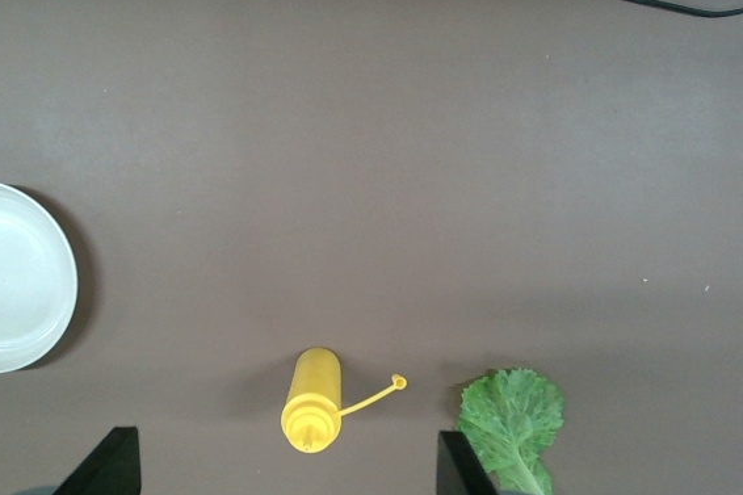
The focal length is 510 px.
Operator: If the yellow squeeze bottle at (313, 412) and the green lettuce leaf at (511, 411) got mixed up and traded places, where would the green lettuce leaf at (511, 411) sit relative to the yellow squeeze bottle at (313, 412) afterward, right or left?
Robot: left
Operator: A person facing the same way as the camera: which side of the yellow squeeze bottle at (313, 412) is the green lettuce leaf at (511, 411) on for them, right or left?
Robot: right
